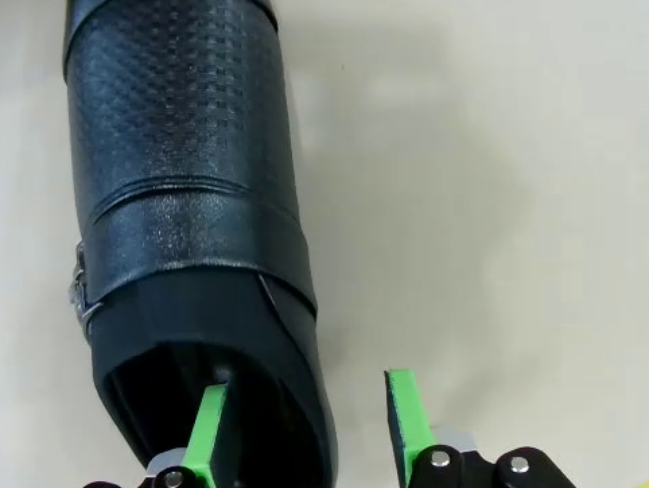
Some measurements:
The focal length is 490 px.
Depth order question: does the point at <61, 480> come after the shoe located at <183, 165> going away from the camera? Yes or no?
yes
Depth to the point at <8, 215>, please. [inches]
The point at <8, 215> is at a depth of 8.0 inches.
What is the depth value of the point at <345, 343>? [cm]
From the lens, the point at <345, 343> is about 22.6 centimeters away.
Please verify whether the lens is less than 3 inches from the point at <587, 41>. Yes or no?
no
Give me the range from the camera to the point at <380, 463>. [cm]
The point at <380, 463> sits 24.8 centimeters from the camera.
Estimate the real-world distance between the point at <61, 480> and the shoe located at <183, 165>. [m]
The 3D distance between the point at <61, 480> and the shoe located at <183, 165> comes to 0.244 meters.
